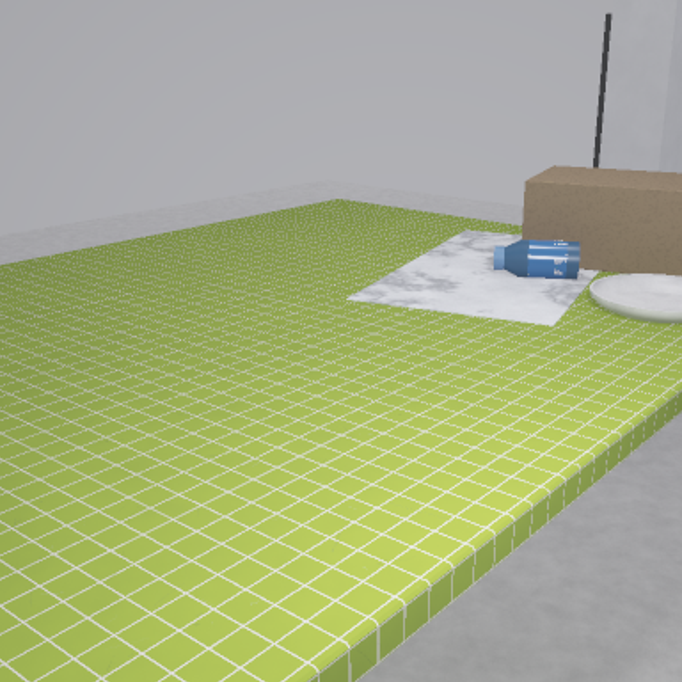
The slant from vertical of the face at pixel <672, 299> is 88 deg.
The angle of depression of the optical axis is 19 deg.
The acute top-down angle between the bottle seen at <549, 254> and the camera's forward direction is 79 deg.
